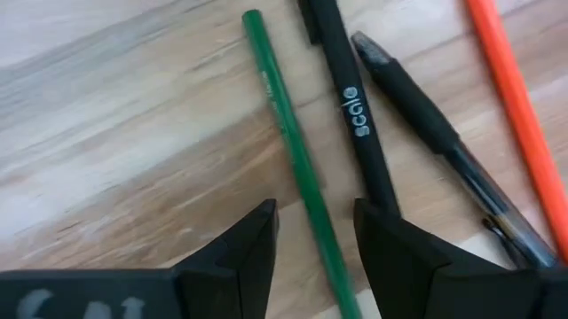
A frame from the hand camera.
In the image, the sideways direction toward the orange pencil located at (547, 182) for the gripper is right.
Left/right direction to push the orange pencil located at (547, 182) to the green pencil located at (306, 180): left.
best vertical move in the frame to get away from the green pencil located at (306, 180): down
